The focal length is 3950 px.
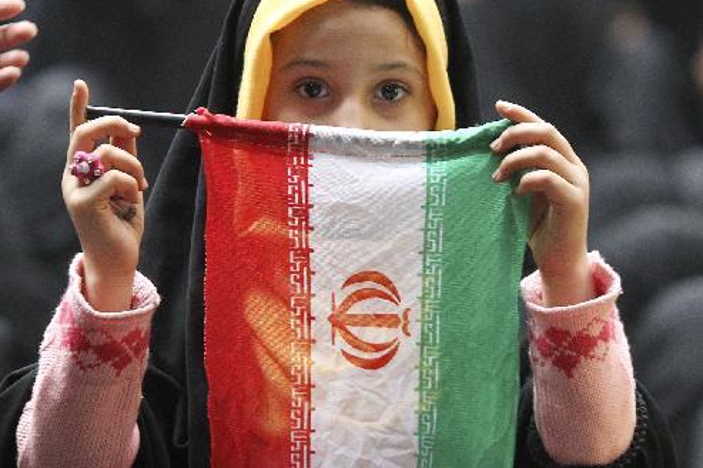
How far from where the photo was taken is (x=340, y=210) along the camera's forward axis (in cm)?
505

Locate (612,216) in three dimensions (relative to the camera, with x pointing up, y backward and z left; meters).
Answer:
(0.06, -12.28, -0.81)

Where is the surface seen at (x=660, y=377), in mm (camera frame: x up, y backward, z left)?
(-334, -9203, -721)

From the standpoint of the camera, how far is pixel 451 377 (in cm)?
499

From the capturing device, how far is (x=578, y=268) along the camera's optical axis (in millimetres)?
4788

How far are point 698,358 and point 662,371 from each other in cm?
12

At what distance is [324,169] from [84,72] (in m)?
8.57

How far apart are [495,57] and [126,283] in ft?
32.6

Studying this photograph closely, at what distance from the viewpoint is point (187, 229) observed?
532cm

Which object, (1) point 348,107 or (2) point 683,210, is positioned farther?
(2) point 683,210

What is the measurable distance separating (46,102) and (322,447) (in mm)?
7482

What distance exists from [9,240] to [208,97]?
15.8 feet

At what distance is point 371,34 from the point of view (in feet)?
17.1

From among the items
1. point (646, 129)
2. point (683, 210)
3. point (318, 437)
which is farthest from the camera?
point (646, 129)

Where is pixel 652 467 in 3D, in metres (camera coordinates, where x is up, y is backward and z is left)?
(-0.29, -4.94, -0.38)

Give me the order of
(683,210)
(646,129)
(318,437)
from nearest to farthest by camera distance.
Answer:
(318,437), (683,210), (646,129)

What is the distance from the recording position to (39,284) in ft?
33.6

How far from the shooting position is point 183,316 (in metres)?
5.20

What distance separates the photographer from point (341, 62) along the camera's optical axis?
17.1 feet

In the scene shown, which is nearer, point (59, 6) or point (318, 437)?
point (318, 437)

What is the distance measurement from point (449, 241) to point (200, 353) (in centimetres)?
36

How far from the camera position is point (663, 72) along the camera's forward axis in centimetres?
1619

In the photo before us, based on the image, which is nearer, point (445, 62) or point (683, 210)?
point (445, 62)
